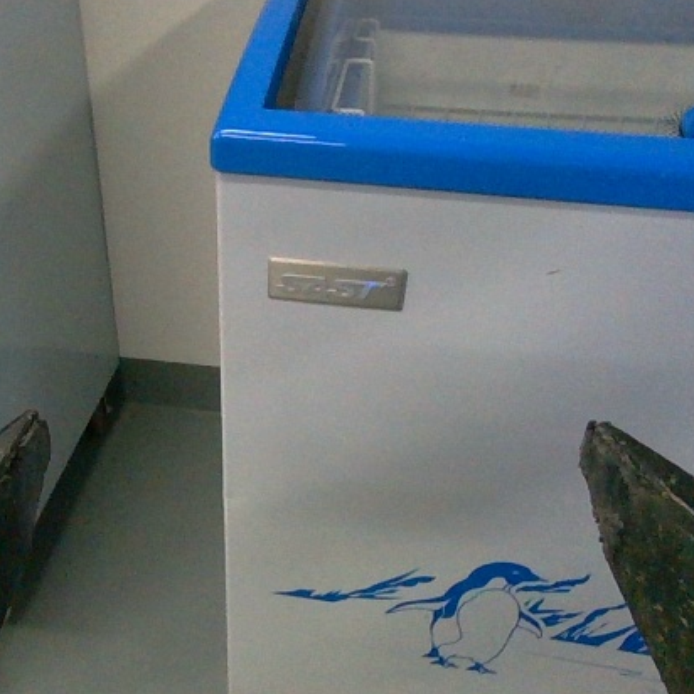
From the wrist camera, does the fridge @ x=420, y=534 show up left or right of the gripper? Right.
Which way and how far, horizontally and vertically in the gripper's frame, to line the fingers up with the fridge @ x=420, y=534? 10.1 centimetres right and 28.5 centimetres down.
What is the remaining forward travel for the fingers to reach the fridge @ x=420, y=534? 22.7 centimetres forward.
